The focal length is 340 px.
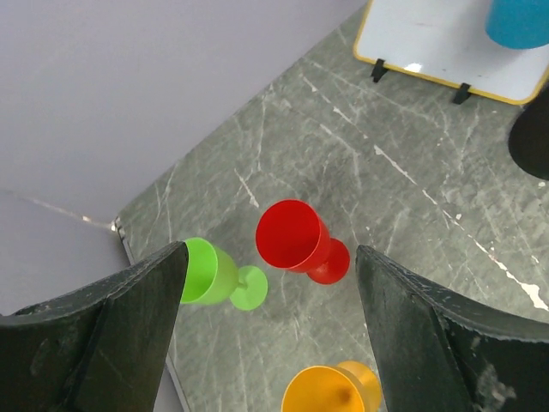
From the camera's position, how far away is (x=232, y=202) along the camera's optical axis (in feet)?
2.112

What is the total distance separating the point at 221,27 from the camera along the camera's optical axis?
57.3cm

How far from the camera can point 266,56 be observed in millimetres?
660

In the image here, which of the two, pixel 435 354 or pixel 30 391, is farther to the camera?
pixel 435 354

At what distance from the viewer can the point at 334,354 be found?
0.482 m

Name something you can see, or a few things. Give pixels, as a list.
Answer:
- red glass [296, 240]
- green glass [210, 273]
- orange glass [330, 390]

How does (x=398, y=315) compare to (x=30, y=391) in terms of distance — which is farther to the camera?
(x=398, y=315)

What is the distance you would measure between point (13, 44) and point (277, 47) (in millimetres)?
425

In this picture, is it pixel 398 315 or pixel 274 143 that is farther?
pixel 274 143

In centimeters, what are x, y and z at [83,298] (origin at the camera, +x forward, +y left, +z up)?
(9.0, 5.1, -2.4)

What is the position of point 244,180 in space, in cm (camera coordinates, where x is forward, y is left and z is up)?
(64.9, 5.5, 5.3)

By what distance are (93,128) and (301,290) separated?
45.6cm

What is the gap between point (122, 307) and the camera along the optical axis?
0.095 metres

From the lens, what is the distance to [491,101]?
0.516 meters

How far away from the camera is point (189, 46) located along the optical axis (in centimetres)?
56.8

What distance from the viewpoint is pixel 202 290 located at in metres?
0.483

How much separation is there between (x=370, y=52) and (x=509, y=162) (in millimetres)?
293

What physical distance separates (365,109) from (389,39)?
12.1 cm
